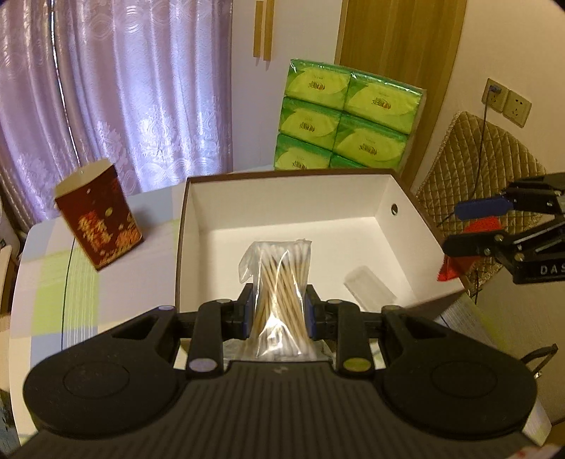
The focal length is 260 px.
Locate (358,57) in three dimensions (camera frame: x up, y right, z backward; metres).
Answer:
(0.386, 0.179, -0.497)

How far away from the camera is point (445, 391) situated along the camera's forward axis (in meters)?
0.04

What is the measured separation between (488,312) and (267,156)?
1.10 meters

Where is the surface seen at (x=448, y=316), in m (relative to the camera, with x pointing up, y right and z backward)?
(-0.152, 0.283, -0.358)

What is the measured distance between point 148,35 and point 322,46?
0.87 metres

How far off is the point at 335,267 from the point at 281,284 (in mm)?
293

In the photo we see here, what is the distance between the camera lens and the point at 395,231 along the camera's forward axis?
43.7 centimetres

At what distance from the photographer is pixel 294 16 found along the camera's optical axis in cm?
55.3

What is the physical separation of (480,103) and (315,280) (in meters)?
0.79

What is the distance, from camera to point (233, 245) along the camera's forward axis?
17.14 inches

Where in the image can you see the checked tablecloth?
(53, 282)

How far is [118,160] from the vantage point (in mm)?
1157

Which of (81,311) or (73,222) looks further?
(81,311)

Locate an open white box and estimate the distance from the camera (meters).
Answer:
(282, 197), 0.427 meters

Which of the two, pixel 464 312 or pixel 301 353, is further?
pixel 464 312

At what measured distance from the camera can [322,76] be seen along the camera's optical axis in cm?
43.6

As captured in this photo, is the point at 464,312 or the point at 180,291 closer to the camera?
the point at 180,291

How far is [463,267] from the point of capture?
17.8 centimetres

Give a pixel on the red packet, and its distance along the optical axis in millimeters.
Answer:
(451,268), 185 millimeters

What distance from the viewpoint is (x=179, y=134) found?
1253 mm
